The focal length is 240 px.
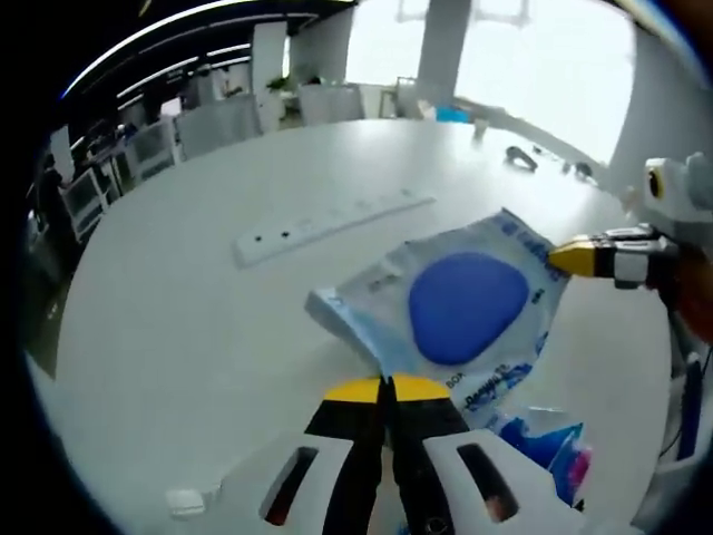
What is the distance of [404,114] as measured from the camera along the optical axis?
51.40 inches

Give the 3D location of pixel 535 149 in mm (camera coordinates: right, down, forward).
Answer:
(883, -709, 988)

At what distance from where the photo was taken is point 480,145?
719 millimetres

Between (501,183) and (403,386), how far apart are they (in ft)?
1.73

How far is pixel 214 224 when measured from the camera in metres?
0.27

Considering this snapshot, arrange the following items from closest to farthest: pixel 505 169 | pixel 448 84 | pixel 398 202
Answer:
pixel 398 202, pixel 505 169, pixel 448 84

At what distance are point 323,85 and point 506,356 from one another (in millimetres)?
1483

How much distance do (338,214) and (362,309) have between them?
190 millimetres

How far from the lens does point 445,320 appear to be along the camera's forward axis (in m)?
0.14

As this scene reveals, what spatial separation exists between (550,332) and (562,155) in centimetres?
212.2

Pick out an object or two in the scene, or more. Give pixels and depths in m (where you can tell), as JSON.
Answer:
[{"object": "clear plastic bag", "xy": [468, 307]}, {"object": "long white power strip", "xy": [332, 217], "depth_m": 0.295}, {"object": "white table", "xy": [179, 312], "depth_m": 0.175}]

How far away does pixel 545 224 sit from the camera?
0.36 m

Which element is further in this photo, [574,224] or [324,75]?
[324,75]

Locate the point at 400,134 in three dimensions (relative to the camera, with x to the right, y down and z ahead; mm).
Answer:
(66, -440, 647)

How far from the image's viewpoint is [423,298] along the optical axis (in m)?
0.15

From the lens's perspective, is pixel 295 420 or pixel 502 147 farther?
pixel 502 147

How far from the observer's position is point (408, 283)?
0.16 metres

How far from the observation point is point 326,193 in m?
0.34
